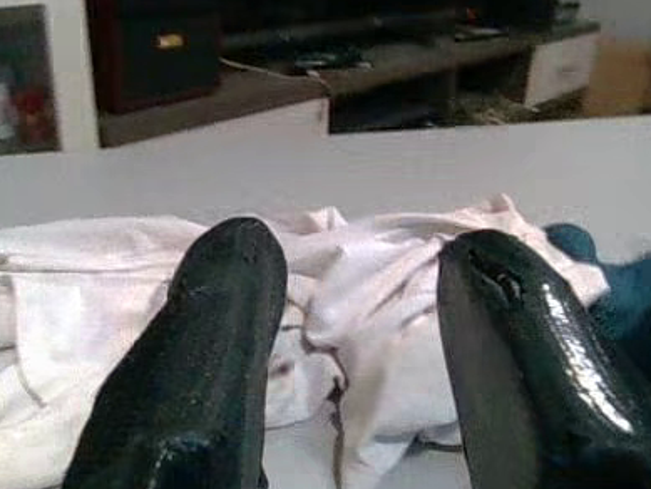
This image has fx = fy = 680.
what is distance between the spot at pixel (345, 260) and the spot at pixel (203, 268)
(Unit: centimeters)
Roughly 20.3 cm in a straight line.
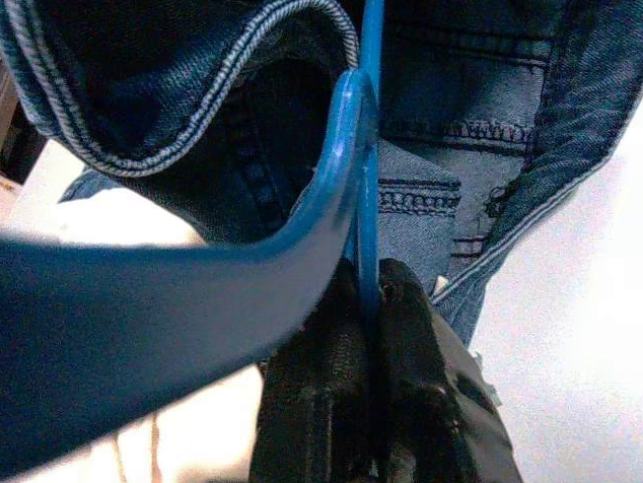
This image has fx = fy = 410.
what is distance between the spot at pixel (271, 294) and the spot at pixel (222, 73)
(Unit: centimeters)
Roughly 4.9 cm in a straight line.
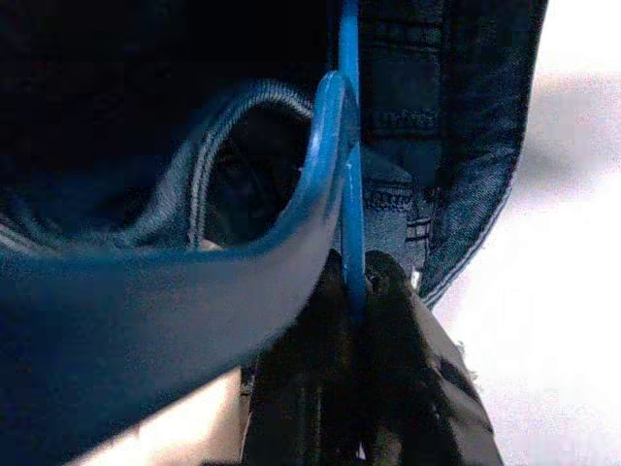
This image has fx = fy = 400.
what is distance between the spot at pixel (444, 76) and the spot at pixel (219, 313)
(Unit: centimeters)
Roughly 14.1 cm in a straight line.
